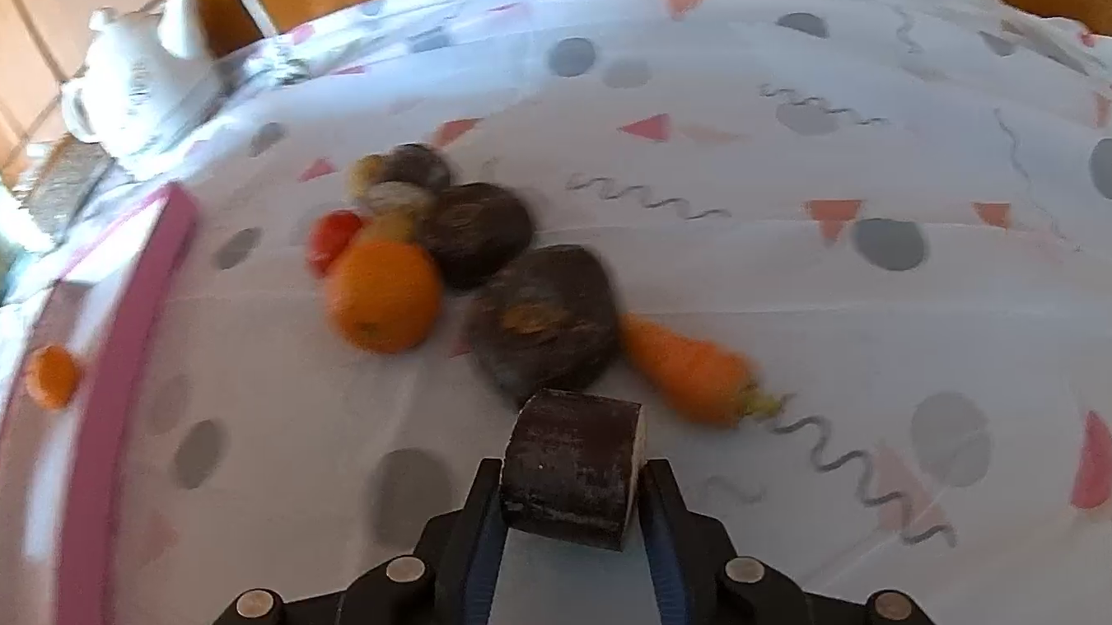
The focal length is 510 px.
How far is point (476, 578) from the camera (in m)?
0.081
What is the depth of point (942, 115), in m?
0.184
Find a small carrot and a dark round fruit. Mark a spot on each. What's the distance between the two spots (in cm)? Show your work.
Small carrot: pixel (709, 386), depth ≈ 12.8 cm
Dark round fruit: pixel (544, 323), depth ≈ 13.8 cm
Difference across the image ≈ 4.6 cm
Depth difference = 13.8 - 12.8 = 1.0 cm
Total distance = sqrt(difference across the image^2 + depth difference^2) = sqrt(4.6^2 + 1.0^2) = 4.7 cm
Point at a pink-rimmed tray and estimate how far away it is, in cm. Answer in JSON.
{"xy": [147, 241], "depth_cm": 21.1}
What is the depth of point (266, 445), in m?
0.156
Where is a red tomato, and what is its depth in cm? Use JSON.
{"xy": [334, 230], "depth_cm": 18.6}
